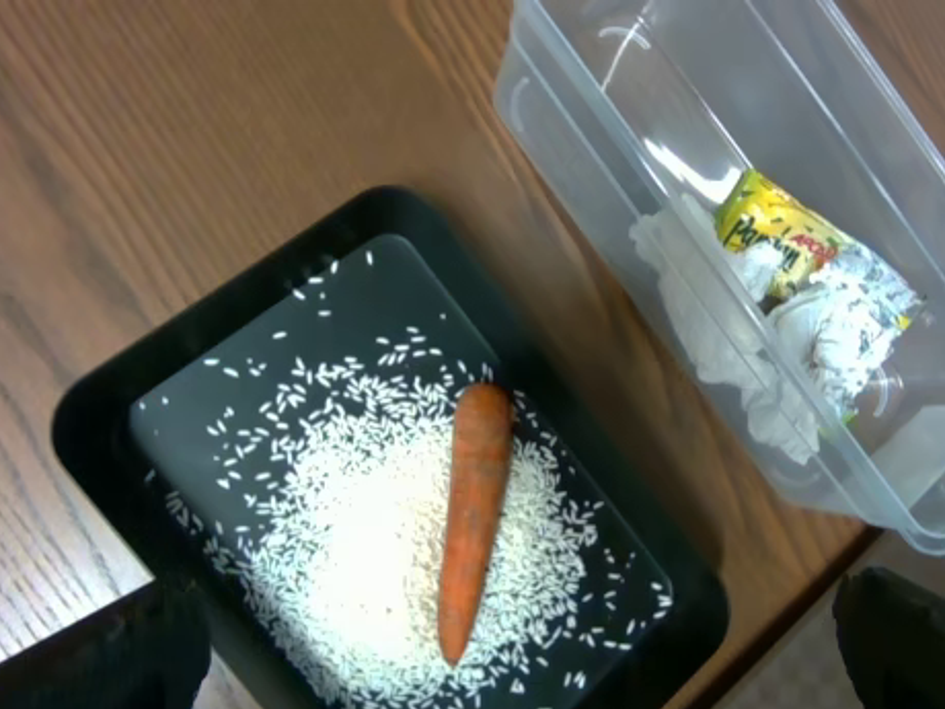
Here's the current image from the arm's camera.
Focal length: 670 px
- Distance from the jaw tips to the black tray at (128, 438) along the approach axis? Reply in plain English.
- Along the gripper's pointing direction, the black tray at (128, 438) lies ahead of the fingertips by 18 cm.
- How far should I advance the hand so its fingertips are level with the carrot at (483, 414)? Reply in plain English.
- The forward offset of the carrot at (483, 414) from the gripper's fingertips along the gripper's pointing direction is 20 cm.
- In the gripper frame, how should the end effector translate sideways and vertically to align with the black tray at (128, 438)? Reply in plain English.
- To center the black tray at (128, 438) on the tool axis, the gripper moves 18 cm to the left and 9 cm down.
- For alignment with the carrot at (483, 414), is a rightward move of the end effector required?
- No.
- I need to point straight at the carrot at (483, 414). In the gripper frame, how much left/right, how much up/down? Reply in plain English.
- To center the carrot at (483, 414) on the tool axis, the gripper moves 2 cm to the left and 8 cm down.
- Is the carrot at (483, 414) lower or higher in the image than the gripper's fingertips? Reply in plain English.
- In the image, the carrot at (483, 414) appears higher than the gripper's fingertips.
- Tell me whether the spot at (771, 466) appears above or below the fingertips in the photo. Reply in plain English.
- In the photo, the spot at (771, 466) is above the fingertips.
